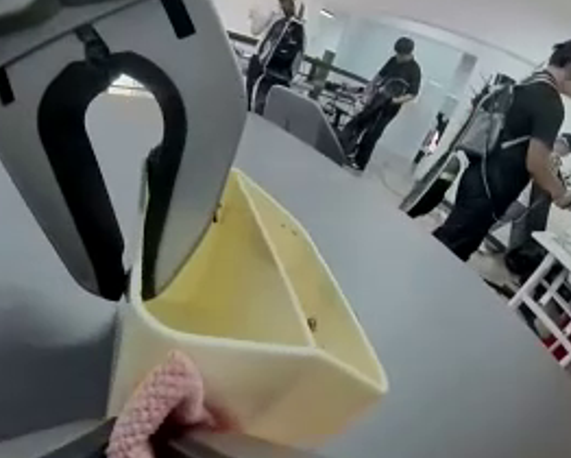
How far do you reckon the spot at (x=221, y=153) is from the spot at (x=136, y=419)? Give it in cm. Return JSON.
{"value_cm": 8.9}
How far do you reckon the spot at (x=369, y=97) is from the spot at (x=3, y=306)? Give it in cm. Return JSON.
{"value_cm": 342.9}
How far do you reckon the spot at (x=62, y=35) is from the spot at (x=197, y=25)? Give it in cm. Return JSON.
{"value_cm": 4.5}
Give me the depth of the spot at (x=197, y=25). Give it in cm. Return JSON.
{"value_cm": 9.7}
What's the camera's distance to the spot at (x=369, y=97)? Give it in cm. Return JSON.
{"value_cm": 318.5}
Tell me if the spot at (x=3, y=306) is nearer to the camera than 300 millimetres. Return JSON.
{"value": true}
